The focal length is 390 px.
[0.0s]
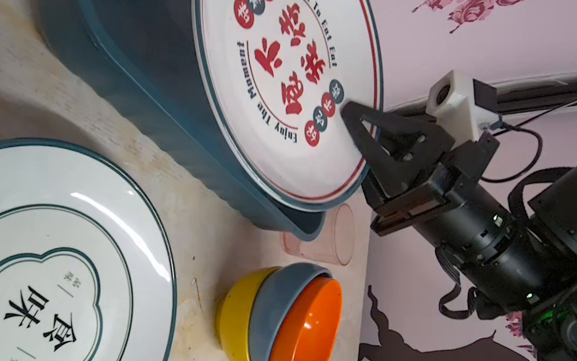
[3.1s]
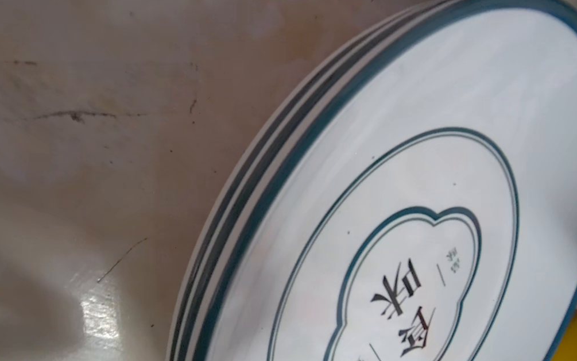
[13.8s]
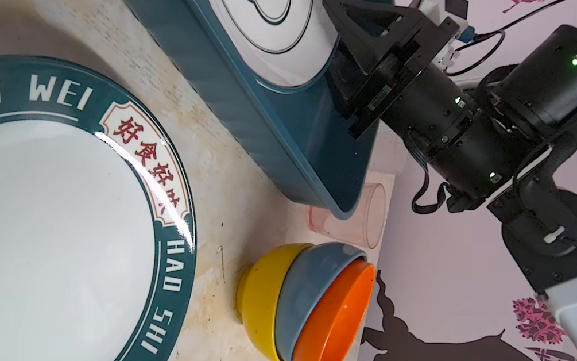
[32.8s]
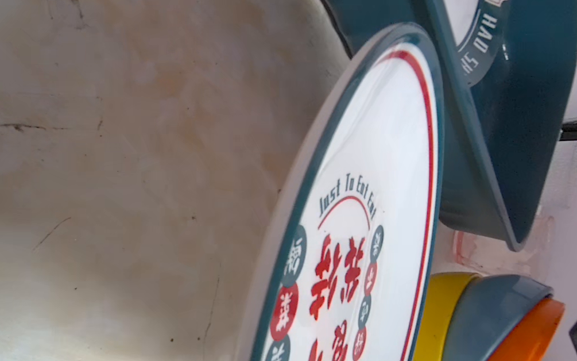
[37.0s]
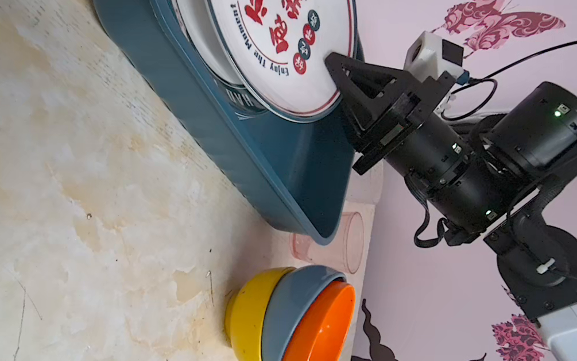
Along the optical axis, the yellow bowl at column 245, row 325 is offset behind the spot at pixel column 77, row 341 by 4.5 in.
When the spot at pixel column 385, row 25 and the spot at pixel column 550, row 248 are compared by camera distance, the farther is the spot at pixel column 385, row 25.
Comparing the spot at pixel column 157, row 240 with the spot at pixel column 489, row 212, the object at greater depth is the spot at pixel column 489, row 212.
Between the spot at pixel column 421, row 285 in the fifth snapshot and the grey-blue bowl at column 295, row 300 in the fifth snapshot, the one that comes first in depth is the grey-blue bowl at column 295, row 300 in the fifth snapshot.
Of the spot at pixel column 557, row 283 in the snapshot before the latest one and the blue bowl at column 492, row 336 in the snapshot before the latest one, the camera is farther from the spot at pixel column 557, row 283 in the snapshot before the latest one.
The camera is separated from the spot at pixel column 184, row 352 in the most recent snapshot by 12.6 in.
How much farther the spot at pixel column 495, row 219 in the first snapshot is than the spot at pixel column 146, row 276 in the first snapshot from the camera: 1.9 in.
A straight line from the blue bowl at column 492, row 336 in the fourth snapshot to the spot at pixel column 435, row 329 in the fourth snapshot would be 1.5 in long.
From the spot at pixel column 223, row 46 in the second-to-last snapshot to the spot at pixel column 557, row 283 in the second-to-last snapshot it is 32.5 in.
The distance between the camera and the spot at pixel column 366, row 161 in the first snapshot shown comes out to 13.2 in.
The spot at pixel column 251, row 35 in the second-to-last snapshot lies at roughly 8.3 in from the camera.
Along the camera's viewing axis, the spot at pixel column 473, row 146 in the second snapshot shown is 5.9 in out.
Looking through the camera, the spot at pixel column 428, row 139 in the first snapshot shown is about 13.1 in away.
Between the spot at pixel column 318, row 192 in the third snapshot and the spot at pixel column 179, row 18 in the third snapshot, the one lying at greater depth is the spot at pixel column 318, row 192 in the third snapshot.
